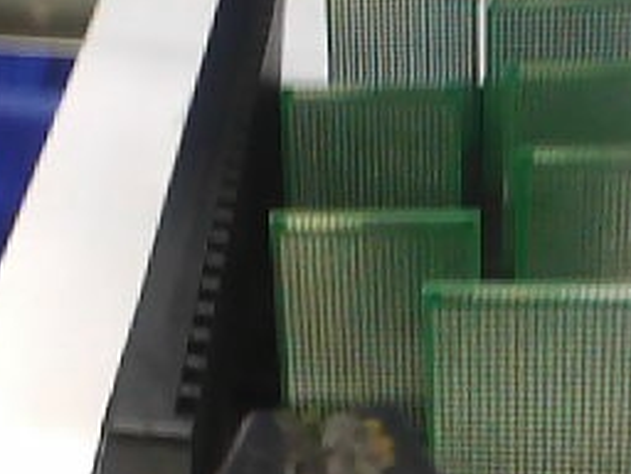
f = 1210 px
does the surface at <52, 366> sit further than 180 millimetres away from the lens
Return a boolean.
True
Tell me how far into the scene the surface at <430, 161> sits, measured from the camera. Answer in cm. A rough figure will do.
Approximately 40 centimetres.
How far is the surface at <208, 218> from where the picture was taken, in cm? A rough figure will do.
Approximately 35 centimetres.
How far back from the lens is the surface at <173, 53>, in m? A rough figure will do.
Approximately 0.57 metres.
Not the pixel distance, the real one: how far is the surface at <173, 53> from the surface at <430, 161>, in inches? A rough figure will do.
Approximately 8 inches.
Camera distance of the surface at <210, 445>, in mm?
Approximately 324 millimetres.
